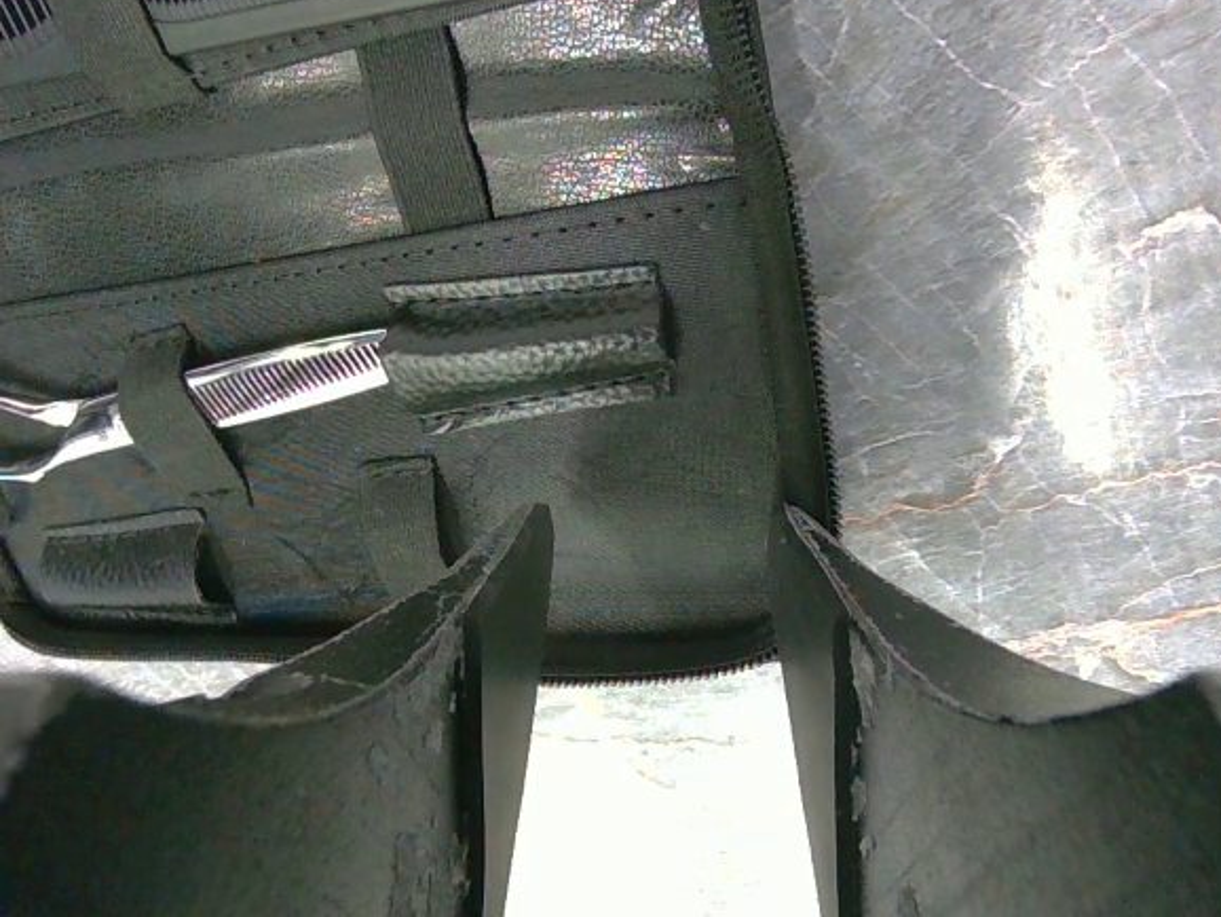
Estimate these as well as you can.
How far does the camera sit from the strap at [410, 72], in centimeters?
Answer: Roughly 13.7 cm.
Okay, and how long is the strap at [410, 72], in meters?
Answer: around 0.031 m
